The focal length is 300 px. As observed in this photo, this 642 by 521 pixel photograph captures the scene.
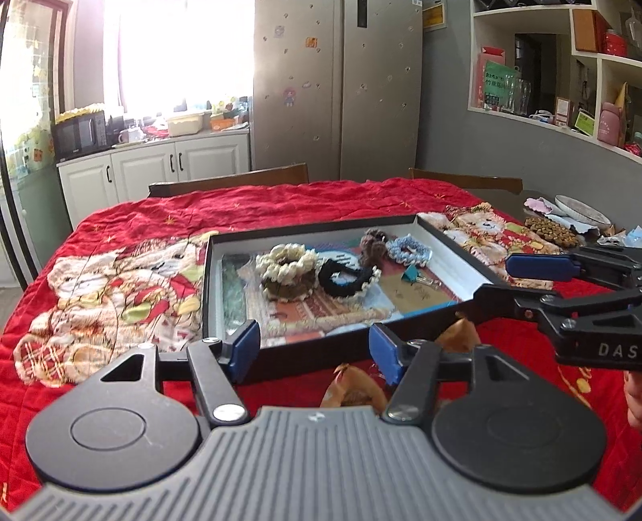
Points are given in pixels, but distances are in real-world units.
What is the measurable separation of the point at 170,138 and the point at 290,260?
1650mm

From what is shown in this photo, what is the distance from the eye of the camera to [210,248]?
1.189ft

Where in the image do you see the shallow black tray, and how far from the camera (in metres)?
[437, 317], 0.255 metres

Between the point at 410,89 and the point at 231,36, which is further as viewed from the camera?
the point at 231,36

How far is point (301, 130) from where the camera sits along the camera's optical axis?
1.390 meters

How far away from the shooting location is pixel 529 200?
0.704 meters

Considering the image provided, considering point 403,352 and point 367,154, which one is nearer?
point 403,352

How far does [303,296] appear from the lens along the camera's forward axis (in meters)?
0.319

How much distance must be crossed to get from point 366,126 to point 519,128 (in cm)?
78.2

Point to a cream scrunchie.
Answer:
[285, 263]

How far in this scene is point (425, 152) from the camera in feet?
5.193

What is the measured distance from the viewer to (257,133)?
1347 mm

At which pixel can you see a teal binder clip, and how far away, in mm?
(413, 274), 358 mm

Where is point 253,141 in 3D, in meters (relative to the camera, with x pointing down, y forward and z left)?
(-0.567, 1.394, 0.321)

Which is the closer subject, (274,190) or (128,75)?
(274,190)

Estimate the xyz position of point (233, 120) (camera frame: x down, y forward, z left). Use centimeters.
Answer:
(-84.4, 169.9, 53.0)

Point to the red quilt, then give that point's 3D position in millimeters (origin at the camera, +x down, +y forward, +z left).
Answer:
(280, 204), at (-95, 566, 71)

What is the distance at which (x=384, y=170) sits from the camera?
1590 millimetres

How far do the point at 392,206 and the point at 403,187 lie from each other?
0.159m

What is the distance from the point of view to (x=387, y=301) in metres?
0.324

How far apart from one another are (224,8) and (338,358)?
2383 millimetres
